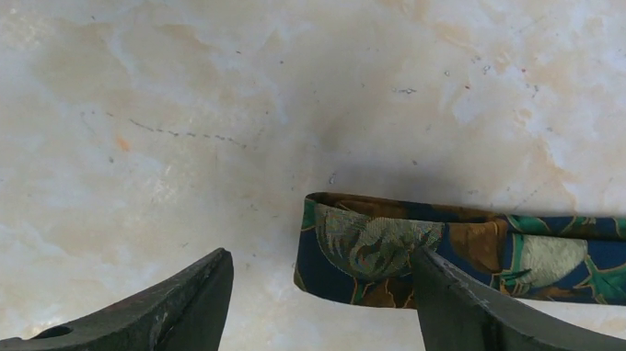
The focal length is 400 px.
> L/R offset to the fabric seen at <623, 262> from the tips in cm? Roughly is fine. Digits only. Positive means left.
-16
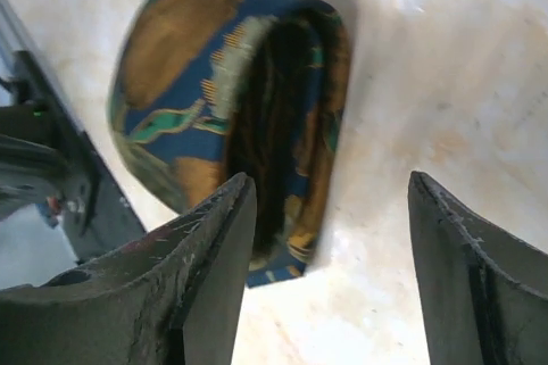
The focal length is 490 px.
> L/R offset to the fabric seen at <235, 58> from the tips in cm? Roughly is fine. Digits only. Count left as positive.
3
